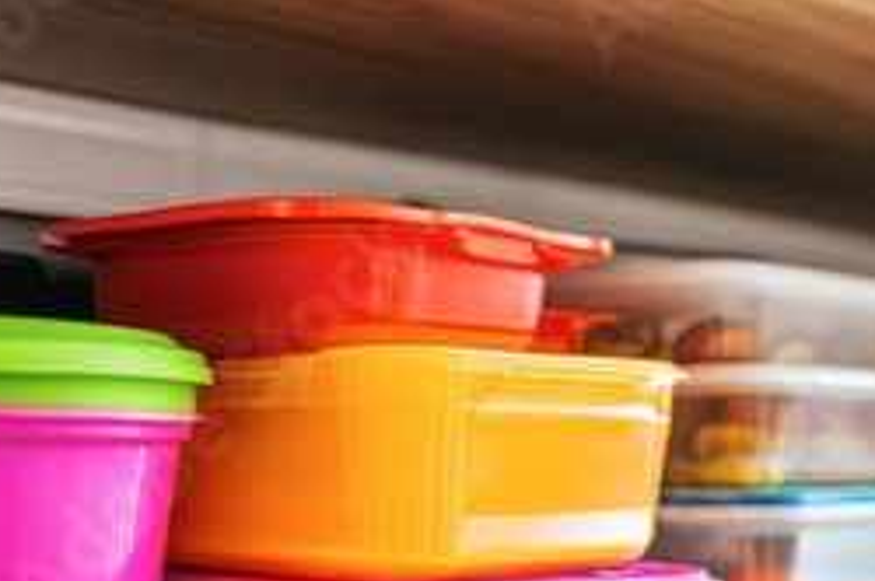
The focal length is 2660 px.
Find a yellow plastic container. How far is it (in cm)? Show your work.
Position in the image: (421, 463)
Edge pixels: (183, 481), (663, 449)
Apparent size = √((663 − 183)² + (481 − 449)²) = 481 px
True size ≈ 16.4 cm
Depth = focal length × true size ÷ apparent size = 2660 × 16.4 ÷ 481 = 90.7 cm
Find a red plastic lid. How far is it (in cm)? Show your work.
Position in the image: (330, 211)
Edge pixels: (50, 225), (603, 239)
Apparent size = √((603 − 50)² + (239 − 225)²) = 553 px
True size ≈ 19.1 cm
Depth = focal length × true size ÷ apparent size = 2660 × 19.1 ÷ 553 = 91.9 cm
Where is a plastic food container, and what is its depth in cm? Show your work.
Position in the image: (320, 274)
Edge pixels: (47, 239), (607, 253)
Apparent size = √((607 − 47)² + (253 − 239)²) = 560 px
True size ≈ 19.2 cm
Depth = focal length × true size ÷ apparent size = 2660 × 19.2 ÷ 560 = 91.2 cm
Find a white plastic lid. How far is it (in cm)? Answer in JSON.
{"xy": [736, 281], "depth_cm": 107.8}
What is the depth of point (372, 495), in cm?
88.6
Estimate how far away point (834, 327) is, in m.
1.13
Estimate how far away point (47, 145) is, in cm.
106.9
